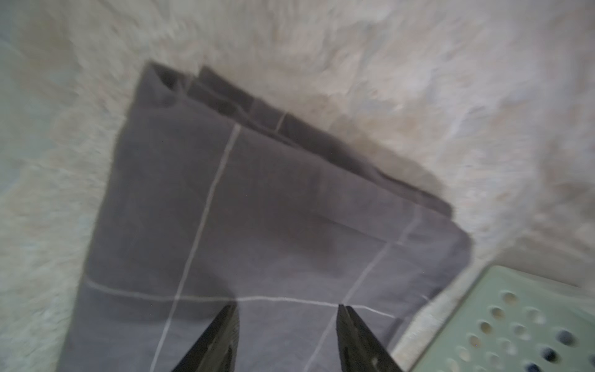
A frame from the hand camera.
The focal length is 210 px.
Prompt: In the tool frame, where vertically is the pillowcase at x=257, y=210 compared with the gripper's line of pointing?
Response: 38 mm up

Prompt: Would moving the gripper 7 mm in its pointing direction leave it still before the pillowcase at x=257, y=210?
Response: yep

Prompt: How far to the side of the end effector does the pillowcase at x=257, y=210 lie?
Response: 16 mm to the left

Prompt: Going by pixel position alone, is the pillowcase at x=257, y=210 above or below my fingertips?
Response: above

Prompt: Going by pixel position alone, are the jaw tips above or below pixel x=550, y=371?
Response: above

